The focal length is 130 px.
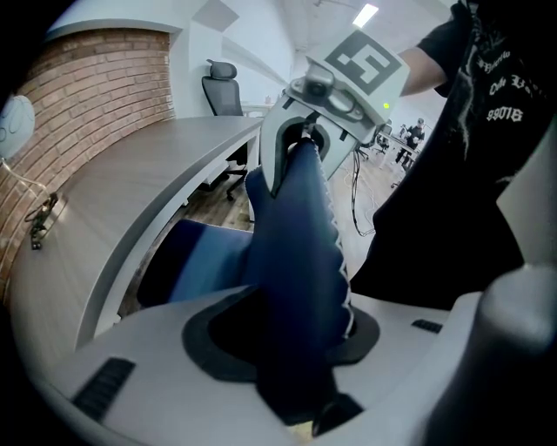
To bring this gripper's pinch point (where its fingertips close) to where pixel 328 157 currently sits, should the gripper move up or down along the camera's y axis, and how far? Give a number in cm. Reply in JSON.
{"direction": "up", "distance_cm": 12.2}

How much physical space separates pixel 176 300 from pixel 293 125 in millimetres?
503

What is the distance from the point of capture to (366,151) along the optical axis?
301.2 centimetres

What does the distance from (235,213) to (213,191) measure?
1.340 feet

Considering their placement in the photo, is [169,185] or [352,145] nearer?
[352,145]

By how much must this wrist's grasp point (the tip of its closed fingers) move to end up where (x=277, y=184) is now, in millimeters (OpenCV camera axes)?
(-10, -95, 32)

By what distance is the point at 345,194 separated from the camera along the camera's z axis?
1.511 metres

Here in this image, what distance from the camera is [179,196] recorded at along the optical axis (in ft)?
0.662

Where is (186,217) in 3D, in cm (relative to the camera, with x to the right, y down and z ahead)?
(-80.1, -4.0, 100.7)

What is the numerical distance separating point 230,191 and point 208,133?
33.72 inches

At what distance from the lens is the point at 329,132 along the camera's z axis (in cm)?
11.6

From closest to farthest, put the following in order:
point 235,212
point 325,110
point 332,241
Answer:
point 332,241, point 325,110, point 235,212

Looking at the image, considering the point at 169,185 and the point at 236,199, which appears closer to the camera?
the point at 169,185

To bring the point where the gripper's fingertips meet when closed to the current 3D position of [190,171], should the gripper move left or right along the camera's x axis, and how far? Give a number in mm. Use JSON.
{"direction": "left", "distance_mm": 166}

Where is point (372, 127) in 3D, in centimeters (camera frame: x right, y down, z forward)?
(9.8, -9.9, 10.2)

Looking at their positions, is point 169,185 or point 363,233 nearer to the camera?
point 169,185

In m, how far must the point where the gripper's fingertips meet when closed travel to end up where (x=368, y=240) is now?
1.307

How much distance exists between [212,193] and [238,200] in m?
0.289

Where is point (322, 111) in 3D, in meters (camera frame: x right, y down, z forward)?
(0.045, -0.112, 0.106)

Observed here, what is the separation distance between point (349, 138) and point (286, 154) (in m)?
0.072

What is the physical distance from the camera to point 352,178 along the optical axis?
181.2cm

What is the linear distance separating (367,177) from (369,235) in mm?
1378

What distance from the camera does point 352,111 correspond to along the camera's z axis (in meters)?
0.097

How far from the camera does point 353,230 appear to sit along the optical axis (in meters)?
1.162

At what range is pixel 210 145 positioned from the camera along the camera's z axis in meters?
0.259

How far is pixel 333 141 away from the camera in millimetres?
119

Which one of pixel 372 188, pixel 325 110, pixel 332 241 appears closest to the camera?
pixel 332 241
